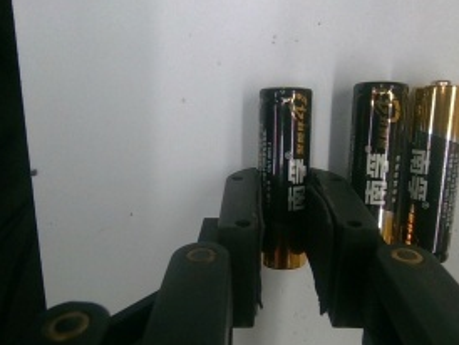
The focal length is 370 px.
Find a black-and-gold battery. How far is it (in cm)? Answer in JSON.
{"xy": [379, 139], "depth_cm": 9.4}
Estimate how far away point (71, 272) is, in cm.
11.4
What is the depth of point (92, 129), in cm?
10.5
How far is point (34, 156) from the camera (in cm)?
10.6
